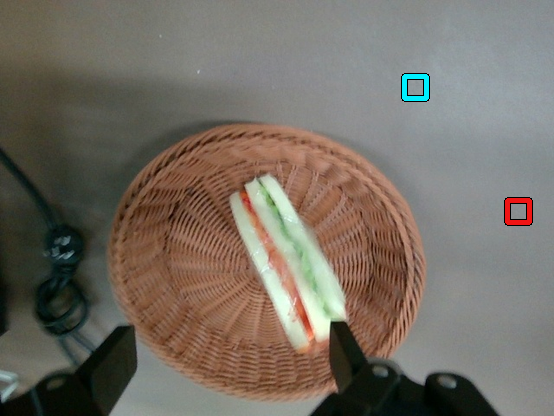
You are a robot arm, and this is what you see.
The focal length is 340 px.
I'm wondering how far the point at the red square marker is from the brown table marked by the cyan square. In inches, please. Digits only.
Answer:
6.4
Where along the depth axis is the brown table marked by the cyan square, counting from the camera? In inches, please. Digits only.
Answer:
11.5
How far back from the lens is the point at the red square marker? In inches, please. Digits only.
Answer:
12.9
